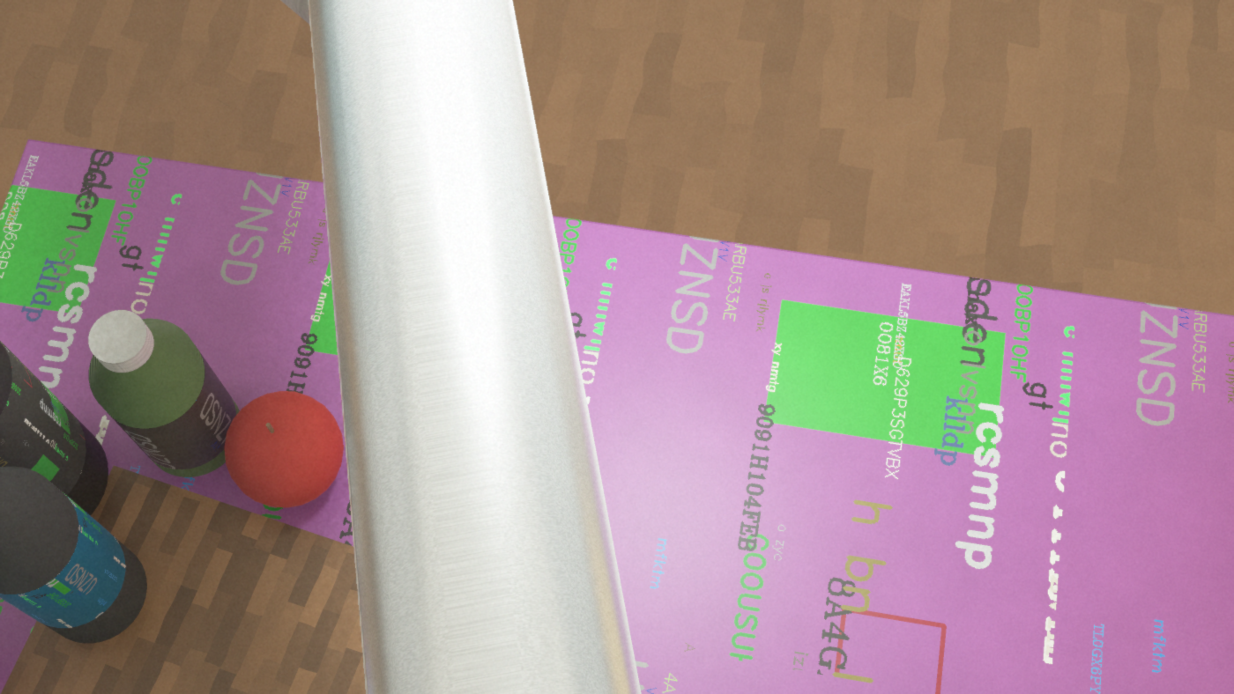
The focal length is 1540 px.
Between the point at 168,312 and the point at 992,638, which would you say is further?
the point at 168,312

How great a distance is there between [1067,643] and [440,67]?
0.554 m

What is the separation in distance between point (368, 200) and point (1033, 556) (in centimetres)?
55.3

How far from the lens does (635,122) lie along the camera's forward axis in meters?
1.849

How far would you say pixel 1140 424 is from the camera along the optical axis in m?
0.916

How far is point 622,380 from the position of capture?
0.934 meters

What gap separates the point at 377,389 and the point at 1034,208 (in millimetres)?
1483

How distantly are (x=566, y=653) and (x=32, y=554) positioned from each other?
0.458m

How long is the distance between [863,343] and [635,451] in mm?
155

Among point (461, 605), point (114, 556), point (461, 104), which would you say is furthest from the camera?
point (114, 556)

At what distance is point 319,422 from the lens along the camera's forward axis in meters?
0.872

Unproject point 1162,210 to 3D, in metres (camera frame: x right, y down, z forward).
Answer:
(0.633, -0.159, 1.788)

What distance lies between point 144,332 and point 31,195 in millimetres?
254

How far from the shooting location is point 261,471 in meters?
0.858

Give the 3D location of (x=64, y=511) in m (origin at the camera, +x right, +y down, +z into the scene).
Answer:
(-0.275, 0.082, 0.767)

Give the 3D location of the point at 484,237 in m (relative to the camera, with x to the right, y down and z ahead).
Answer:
(-0.039, -0.032, 0.449)

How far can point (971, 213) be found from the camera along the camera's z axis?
5.878 ft

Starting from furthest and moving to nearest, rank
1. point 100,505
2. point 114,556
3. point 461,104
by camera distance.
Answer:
point 100,505 > point 114,556 > point 461,104

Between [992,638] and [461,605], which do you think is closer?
[461,605]

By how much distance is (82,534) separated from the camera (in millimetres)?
789

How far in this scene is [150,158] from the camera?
100.2 cm

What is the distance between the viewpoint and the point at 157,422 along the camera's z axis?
83.2 centimetres

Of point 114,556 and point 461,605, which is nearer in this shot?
point 461,605
